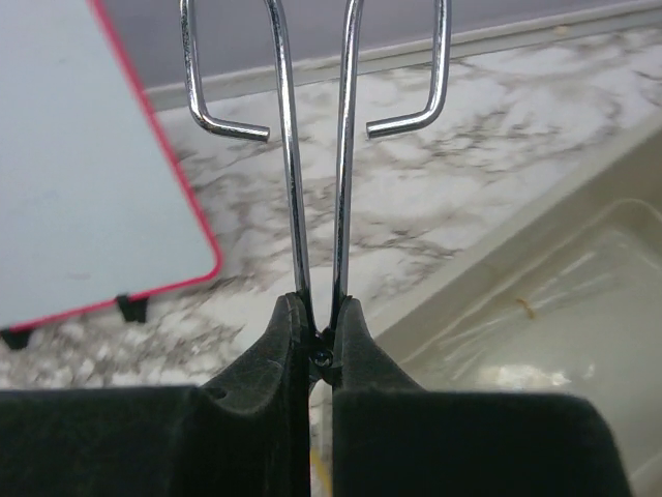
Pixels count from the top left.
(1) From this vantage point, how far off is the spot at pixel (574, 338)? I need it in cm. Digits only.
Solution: 36.4
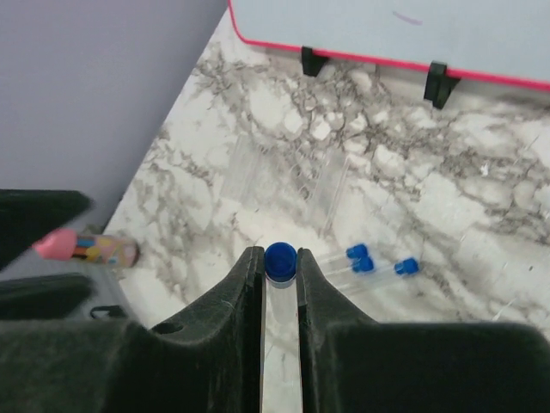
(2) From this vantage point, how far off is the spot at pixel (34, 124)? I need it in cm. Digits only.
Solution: 55.3
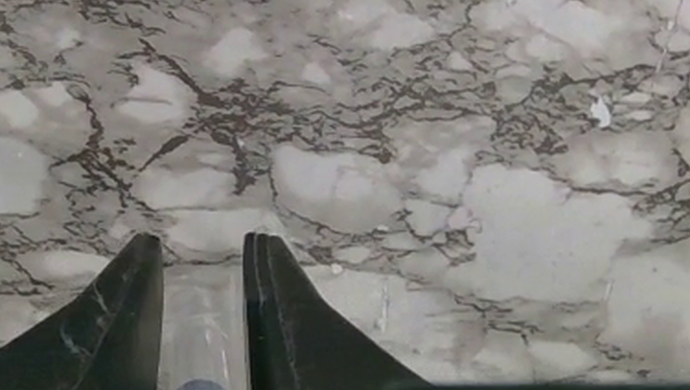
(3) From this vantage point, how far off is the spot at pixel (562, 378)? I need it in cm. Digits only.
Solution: 26.7
